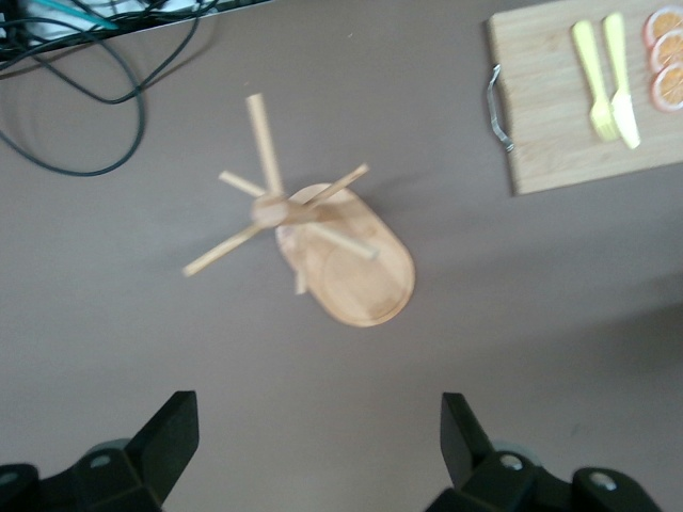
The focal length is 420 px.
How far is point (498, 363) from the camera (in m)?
0.60
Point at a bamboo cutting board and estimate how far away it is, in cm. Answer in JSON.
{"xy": [558, 152], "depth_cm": 55.3}
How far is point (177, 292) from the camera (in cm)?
59.3
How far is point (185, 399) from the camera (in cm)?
14.3
